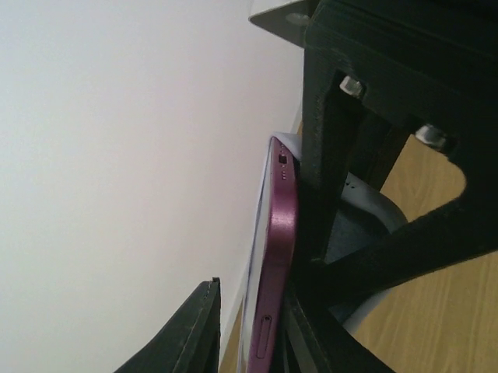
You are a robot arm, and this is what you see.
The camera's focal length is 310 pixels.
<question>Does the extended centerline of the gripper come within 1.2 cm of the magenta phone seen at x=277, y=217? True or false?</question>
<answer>False.</answer>
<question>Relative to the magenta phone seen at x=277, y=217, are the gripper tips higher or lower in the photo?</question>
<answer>Lower.</answer>
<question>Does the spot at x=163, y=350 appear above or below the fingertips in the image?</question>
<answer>Below.</answer>
